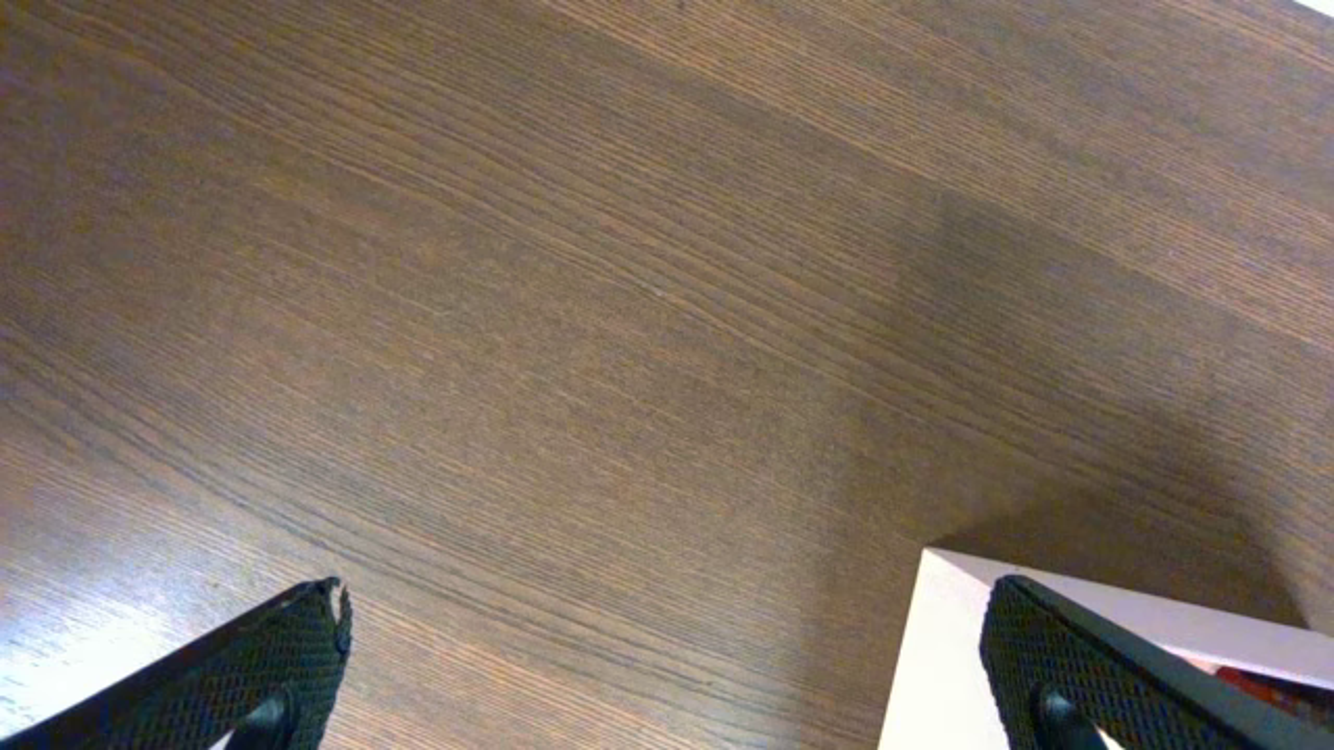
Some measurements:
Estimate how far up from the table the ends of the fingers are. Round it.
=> about 21 centimeters
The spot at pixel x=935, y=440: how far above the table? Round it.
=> about 0 centimeters
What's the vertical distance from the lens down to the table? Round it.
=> about 31 centimeters
